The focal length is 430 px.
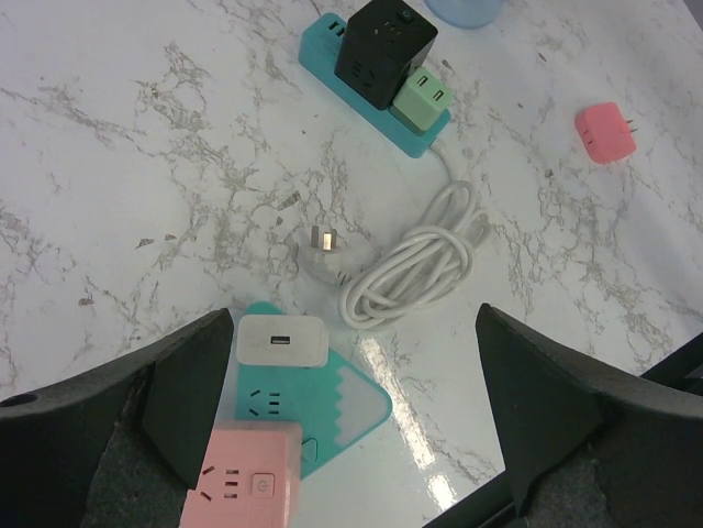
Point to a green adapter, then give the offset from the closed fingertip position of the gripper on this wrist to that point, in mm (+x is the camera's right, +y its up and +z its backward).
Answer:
[423, 98], offset (57, 159, -211)

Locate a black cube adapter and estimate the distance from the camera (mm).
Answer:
(385, 37), 344 mm

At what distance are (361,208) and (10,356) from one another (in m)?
0.30

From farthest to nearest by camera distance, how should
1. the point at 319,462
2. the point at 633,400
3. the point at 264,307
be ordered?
the point at 264,307, the point at 319,462, the point at 633,400

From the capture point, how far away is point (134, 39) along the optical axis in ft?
1.29

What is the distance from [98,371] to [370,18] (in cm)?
34.4

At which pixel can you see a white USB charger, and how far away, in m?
(282,342), 0.271 m

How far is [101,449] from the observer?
0.242ft

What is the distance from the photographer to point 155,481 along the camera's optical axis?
3.66 inches

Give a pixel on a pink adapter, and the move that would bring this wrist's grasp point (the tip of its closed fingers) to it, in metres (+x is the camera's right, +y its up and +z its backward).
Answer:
[247,479], offset (-0.062, -0.104, -0.097)

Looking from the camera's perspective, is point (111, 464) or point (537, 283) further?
point (537, 283)

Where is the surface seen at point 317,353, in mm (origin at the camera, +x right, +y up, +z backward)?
(-25, -55, -269)

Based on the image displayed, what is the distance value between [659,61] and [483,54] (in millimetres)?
259

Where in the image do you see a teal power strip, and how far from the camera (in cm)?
[342,413], 31.4 cm

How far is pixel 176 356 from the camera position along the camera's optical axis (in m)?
0.10

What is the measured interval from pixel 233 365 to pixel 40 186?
0.21m

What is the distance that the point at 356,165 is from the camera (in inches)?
16.30

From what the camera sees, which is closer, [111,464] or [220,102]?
[111,464]

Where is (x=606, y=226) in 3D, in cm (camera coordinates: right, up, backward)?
(27.3, 4.3, -46.8)

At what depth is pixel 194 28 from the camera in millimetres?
409

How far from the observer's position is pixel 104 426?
0.244 feet

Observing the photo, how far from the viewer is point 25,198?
33.9 centimetres
